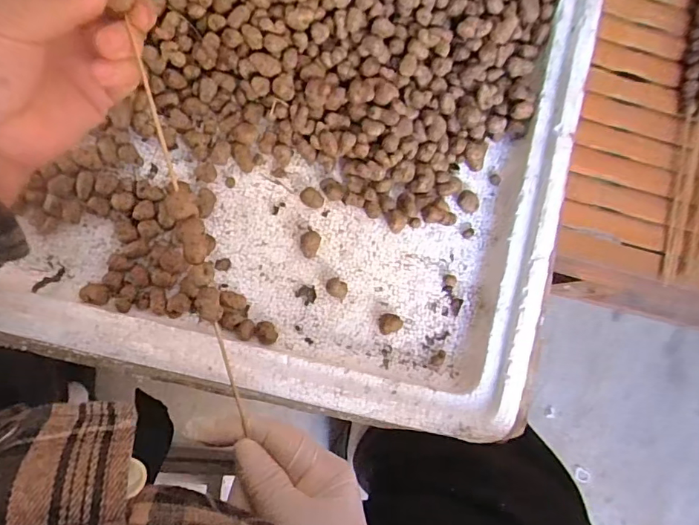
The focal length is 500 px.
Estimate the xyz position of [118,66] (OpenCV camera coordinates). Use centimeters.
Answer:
(-10.9, -9.2, 23.8)

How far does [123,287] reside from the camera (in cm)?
35.0

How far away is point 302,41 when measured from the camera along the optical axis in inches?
14.42

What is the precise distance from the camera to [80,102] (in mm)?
254

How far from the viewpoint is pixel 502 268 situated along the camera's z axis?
1.222 ft

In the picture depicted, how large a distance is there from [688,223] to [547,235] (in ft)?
0.560

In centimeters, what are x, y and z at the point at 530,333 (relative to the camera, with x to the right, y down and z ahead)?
(12.8, 5.0, 35.4)

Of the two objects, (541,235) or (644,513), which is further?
(644,513)

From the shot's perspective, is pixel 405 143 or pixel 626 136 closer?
pixel 405 143

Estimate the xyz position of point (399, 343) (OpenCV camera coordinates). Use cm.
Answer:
(3.8, 6.2, 37.7)

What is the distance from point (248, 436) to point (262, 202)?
18.1cm

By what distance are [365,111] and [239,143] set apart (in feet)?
0.314

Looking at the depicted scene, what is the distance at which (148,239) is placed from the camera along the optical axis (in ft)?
1.168

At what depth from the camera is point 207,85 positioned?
363 mm

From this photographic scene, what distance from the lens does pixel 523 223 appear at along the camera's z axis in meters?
0.372

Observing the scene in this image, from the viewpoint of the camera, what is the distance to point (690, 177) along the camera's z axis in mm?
439

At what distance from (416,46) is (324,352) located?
23.0 centimetres

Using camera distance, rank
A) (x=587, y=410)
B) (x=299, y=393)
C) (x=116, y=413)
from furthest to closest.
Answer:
(x=587, y=410) → (x=299, y=393) → (x=116, y=413)

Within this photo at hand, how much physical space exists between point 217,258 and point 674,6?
1.508ft

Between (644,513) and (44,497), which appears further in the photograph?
(644,513)

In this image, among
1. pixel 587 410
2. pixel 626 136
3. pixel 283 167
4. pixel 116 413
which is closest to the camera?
pixel 116 413

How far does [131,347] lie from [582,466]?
0.758m

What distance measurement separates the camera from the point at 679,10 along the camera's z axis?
46.6 centimetres
